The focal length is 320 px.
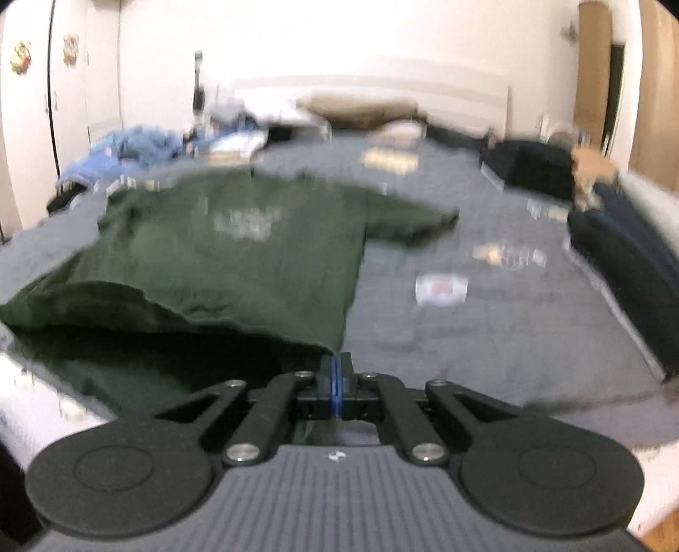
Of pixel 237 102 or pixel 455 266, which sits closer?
pixel 455 266

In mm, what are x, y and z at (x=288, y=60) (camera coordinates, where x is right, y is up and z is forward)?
(-303, 1408, 1602)

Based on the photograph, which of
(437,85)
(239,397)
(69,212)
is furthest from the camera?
(437,85)

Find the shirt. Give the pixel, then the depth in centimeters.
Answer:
[238,251], 41.7 centimeters

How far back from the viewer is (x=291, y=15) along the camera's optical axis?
4.714 ft

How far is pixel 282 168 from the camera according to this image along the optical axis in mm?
841

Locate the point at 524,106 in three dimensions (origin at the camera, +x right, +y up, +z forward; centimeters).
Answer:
(122.7, 116.7, 154.9)

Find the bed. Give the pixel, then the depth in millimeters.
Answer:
(487, 331), 306 millimeters

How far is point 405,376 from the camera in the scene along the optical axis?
26.9 cm

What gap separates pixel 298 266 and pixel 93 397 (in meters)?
0.28

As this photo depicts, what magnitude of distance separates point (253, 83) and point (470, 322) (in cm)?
205.1

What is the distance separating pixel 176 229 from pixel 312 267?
25.2 centimetres

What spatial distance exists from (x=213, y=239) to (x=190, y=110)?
2.06 metres

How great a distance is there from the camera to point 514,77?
1.46m

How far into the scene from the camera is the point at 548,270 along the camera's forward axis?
409 millimetres

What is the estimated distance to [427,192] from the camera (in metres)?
0.69

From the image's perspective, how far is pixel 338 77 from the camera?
1.61m

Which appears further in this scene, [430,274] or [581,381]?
[430,274]

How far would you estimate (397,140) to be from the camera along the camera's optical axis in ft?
4.39
